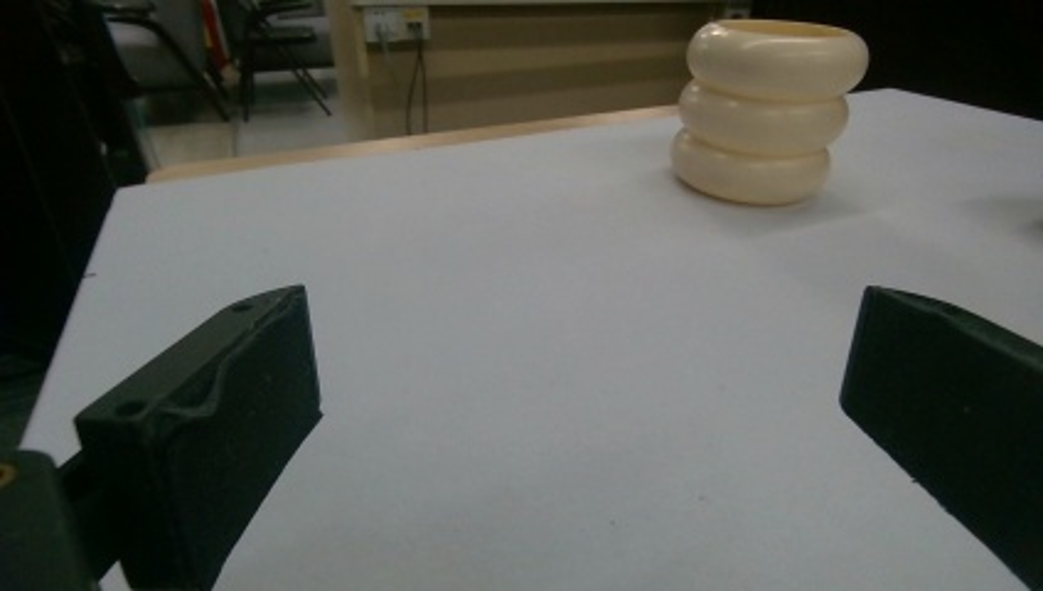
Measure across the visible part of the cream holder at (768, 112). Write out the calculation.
Physical size: about 10.0 cm
Edges: (680, 97), (845, 124)
Apparent size = sqrt((845 - 680)^2 + (124 - 97)^2) = 167 px
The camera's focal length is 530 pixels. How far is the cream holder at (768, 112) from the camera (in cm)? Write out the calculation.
Distance = focal length * physical size / apparent size = 530 * 10.0 / 167 = 31.7 cm
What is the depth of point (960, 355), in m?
0.07
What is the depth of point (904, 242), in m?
0.30
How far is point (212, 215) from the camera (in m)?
0.32
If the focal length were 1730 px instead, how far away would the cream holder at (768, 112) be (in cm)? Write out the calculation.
Distance = focal length * physical size / apparent size = 1730 * 10.0 / 167 = 103.6 cm
